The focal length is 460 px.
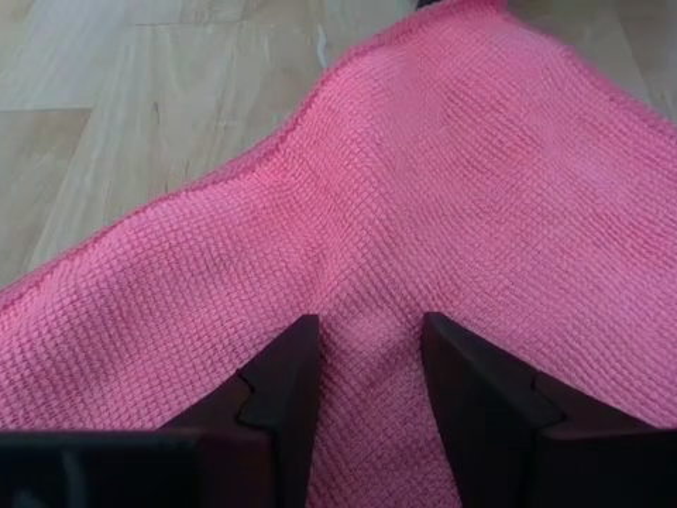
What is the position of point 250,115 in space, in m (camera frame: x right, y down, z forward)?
(-0.027, -0.043, 0.141)

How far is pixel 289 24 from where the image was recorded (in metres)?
0.16

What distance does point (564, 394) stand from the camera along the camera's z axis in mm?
67

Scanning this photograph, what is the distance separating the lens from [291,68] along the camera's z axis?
14.9cm

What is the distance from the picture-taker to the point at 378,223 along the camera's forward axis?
0.370 ft

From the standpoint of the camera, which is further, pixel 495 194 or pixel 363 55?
pixel 363 55

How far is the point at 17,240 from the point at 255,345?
0.252 ft

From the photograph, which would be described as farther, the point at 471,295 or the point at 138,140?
the point at 138,140

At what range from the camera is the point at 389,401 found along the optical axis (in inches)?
3.86

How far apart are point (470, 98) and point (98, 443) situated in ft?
0.42

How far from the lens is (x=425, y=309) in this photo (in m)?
0.11

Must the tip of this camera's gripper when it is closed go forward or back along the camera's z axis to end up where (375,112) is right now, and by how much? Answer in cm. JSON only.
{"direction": "forward", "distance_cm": 2.0}

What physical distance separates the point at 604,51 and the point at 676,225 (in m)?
0.07

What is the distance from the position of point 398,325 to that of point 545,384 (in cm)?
3.9

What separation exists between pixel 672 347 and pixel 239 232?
0.10 metres

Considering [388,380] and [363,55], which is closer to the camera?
[388,380]

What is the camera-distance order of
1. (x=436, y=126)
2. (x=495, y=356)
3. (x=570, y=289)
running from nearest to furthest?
(x=495, y=356) → (x=570, y=289) → (x=436, y=126)

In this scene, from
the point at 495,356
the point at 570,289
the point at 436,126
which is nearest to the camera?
the point at 495,356

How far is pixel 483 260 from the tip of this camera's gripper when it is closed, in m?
0.03

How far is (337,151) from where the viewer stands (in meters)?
0.12

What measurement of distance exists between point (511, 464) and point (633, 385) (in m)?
0.05

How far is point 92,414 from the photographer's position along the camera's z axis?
98mm

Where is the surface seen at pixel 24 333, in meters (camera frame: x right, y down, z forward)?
(-0.071, 0.018, 0.101)

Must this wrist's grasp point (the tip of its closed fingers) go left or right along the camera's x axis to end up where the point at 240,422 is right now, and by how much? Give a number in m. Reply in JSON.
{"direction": "left", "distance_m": 0.021}

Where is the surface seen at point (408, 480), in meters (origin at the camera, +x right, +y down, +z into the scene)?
(0.014, 0.046, 0.092)

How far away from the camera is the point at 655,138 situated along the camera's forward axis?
123 millimetres

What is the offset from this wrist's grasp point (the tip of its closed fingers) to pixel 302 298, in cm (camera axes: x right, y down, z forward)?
(-1.7, -0.9, 0.0)
